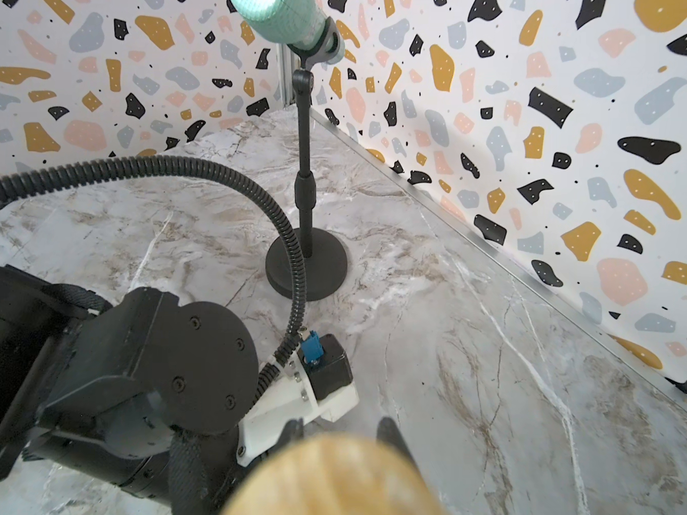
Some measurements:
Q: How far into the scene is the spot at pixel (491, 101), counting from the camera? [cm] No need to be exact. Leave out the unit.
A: 46
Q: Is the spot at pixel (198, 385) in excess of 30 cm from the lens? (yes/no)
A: No
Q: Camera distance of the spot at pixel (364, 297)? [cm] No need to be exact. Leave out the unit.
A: 46
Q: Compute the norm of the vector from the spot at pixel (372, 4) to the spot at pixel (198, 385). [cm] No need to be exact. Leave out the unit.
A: 57
